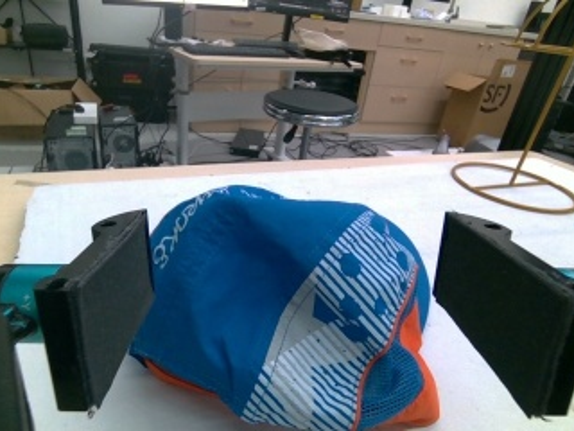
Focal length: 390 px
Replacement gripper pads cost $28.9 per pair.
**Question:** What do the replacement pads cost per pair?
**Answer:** The replacement pads cost $28.9 per pair.

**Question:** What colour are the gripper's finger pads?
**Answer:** Black

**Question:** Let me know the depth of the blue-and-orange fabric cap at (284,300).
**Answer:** 17.7cm.

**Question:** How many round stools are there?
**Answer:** There is one round stool.

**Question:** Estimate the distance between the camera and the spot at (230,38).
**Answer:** 242.4cm.

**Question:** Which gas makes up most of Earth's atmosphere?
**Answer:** Nitrogen

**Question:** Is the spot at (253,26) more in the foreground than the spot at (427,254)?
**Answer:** Nope.

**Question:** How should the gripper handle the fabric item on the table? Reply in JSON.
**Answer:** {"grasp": "close the jaws gently on both sides", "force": "light", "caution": "the soft fabric will fold and deform"}

